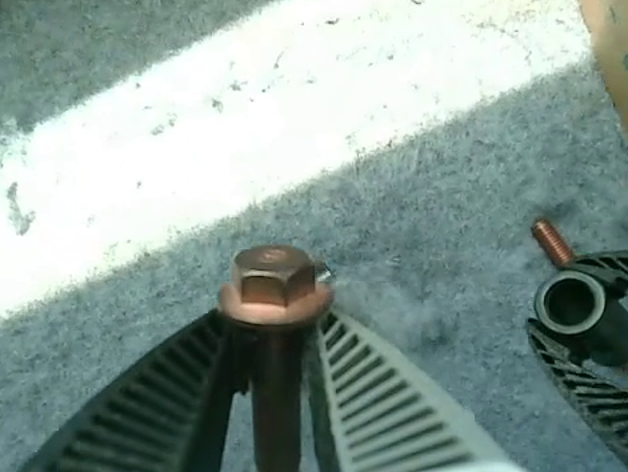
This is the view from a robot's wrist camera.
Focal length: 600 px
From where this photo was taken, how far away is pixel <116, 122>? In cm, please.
30.9 cm.

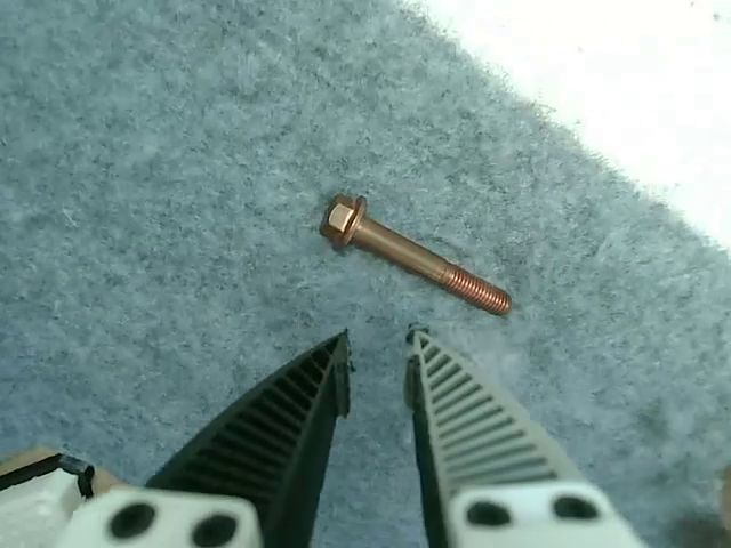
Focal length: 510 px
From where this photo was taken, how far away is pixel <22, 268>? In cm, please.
19.8 cm.

